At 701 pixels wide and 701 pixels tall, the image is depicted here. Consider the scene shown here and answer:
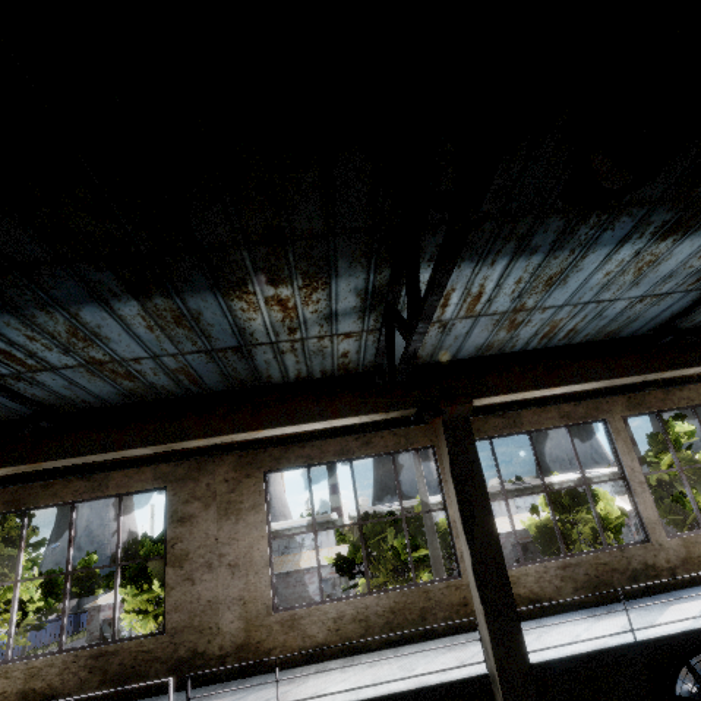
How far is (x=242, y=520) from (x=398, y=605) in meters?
3.50

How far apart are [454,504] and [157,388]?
6.46 metres

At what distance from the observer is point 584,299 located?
896cm

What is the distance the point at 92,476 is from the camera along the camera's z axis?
10.1 metres

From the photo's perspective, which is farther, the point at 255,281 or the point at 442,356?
the point at 442,356

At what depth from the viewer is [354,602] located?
9.34m

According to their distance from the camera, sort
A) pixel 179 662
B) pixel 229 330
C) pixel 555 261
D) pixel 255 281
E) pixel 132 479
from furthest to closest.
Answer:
pixel 132 479 → pixel 179 662 → pixel 229 330 → pixel 555 261 → pixel 255 281

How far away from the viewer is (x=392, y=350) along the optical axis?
8328 mm

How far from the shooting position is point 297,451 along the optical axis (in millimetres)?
10316

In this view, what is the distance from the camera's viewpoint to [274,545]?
65225 millimetres

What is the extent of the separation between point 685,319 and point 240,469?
1089 cm

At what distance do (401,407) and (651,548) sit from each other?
667 centimetres

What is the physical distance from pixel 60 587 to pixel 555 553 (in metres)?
26.5

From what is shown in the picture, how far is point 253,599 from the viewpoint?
30.6ft

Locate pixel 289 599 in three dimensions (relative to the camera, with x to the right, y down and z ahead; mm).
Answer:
(-3594, 14538, 28578)

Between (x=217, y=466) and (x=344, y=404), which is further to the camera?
(x=217, y=466)

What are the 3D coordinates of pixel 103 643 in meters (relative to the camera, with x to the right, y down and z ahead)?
(-4.55, 5.36, 9.11)

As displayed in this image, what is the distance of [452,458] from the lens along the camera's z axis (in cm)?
734

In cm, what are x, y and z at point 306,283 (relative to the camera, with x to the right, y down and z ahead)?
(-65, -102, 692)

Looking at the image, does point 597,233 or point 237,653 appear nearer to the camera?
point 597,233

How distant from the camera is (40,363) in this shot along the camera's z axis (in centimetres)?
814

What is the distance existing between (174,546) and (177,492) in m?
1.02

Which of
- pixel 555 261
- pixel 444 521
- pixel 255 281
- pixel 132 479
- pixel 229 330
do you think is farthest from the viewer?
pixel 444 521
